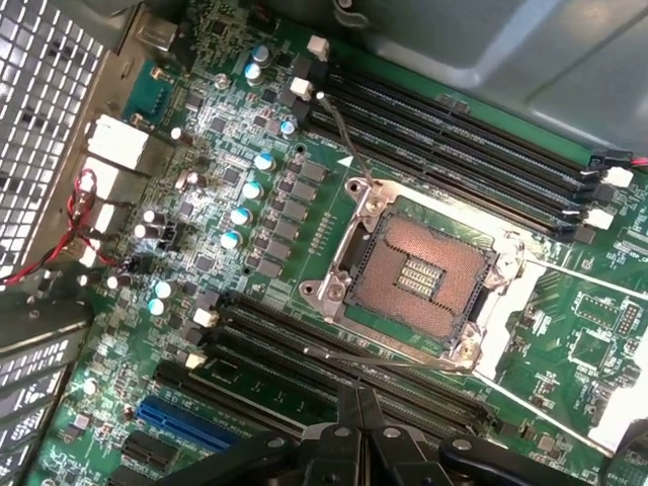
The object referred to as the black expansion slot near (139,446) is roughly 1.0 inches long.
